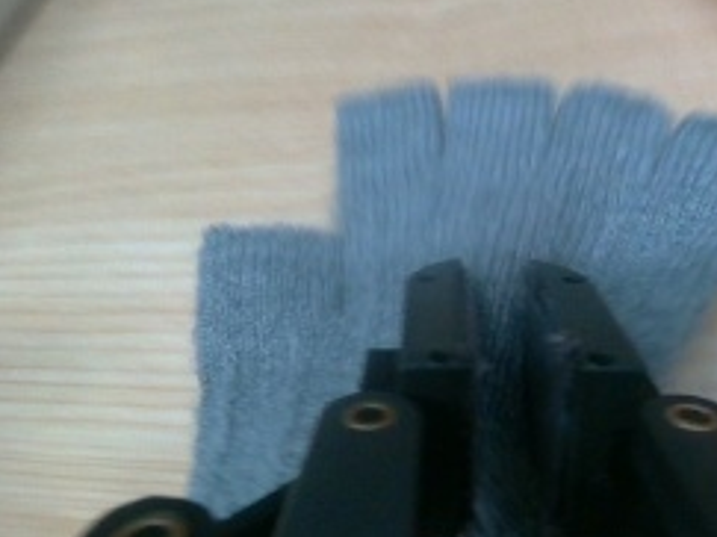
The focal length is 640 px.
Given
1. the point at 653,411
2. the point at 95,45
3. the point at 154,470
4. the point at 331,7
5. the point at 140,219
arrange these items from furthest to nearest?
the point at 95,45 → the point at 331,7 → the point at 140,219 → the point at 154,470 → the point at 653,411

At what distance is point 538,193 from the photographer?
0.397 feet

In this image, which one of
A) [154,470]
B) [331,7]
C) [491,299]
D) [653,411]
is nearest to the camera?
[653,411]

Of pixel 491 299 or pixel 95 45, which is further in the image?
pixel 95 45

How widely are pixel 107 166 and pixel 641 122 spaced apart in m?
0.160

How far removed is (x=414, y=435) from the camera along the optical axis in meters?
0.065

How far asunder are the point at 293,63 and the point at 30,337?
0.110 meters

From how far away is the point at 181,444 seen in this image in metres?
0.144

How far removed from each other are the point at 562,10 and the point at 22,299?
172mm

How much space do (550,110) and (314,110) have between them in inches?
3.05

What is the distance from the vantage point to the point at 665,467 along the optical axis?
0.059 m

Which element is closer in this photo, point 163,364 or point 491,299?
point 491,299

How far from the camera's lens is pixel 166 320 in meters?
0.165

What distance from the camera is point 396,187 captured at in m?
0.133

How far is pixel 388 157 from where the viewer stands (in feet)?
0.461

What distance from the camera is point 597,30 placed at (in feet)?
0.553

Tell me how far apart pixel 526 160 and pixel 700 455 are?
0.258 feet

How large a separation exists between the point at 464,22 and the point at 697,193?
0.107 meters

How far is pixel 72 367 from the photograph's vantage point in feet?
0.551

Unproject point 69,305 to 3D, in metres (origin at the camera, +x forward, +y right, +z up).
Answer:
(0.181, -0.077, -0.010)

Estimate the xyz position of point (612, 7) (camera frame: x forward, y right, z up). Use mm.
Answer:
(171, 70, 72)

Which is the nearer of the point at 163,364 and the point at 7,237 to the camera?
the point at 163,364

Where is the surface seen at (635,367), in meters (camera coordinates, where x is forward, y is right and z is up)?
(0.069, 0.032, -0.011)
